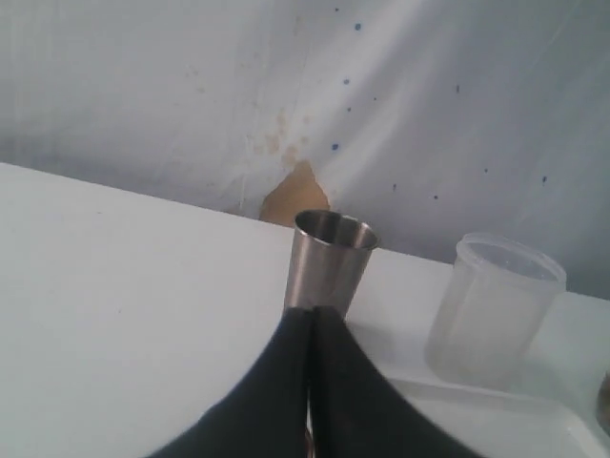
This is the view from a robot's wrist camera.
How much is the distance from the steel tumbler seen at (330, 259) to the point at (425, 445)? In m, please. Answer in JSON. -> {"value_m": 0.362}
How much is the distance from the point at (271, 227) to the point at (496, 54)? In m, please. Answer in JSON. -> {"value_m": 0.430}
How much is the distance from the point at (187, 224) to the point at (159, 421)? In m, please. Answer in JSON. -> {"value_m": 0.365}
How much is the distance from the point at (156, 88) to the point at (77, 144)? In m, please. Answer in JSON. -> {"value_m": 0.172}
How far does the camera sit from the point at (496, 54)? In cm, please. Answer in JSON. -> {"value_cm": 70.9}
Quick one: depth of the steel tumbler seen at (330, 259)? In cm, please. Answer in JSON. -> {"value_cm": 42.3}
